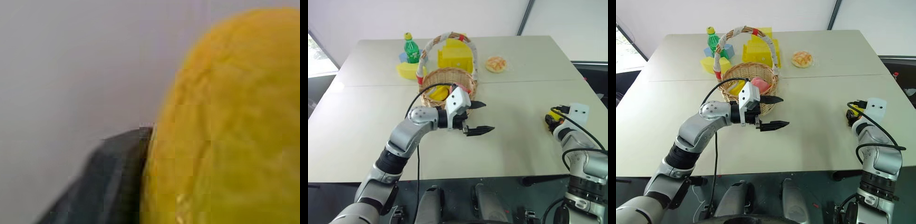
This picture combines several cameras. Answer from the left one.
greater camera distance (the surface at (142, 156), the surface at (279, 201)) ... surface at (142, 156)
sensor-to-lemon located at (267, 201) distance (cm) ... 5.8
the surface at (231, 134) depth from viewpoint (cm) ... 6.3
